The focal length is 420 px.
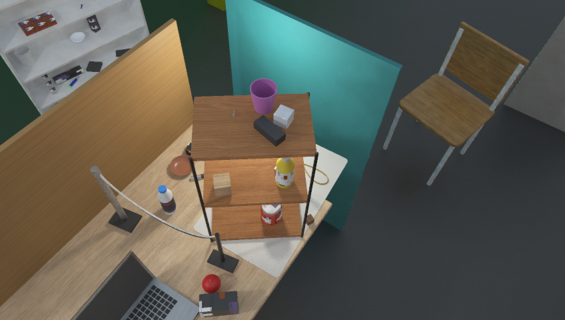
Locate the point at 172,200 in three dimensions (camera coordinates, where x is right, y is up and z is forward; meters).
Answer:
(-0.426, -0.156, 1.624)

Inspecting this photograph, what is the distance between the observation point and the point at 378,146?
115.02 inches

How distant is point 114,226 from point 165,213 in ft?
0.651

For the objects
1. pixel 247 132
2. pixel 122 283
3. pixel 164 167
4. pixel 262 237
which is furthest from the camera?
pixel 164 167

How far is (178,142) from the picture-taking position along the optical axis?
188.8 cm

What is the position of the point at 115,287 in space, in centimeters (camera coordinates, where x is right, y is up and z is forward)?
(-54.6, -41.5, 137.4)

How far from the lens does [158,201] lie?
5.640 ft

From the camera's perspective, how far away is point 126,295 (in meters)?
1.426

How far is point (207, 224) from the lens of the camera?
149.1cm

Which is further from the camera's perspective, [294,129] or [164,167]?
[164,167]

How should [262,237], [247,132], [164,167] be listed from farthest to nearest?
[164,167] > [262,237] > [247,132]

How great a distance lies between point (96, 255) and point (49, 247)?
16.1 centimetres

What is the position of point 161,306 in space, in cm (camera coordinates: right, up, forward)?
(-42.5, -51.3, 147.4)

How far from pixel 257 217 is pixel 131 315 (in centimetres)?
56.8

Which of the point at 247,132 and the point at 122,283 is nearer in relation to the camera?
the point at 247,132

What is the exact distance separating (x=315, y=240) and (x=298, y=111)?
1.405 m

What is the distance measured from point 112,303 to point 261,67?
112.3 centimetres

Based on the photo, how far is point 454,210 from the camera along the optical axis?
2.660 meters

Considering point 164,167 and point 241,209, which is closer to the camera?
point 241,209

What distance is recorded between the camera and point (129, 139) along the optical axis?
1.613 metres

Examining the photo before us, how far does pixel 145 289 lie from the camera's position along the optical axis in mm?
1502

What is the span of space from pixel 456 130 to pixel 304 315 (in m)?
1.354

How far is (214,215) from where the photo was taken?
65.91 inches
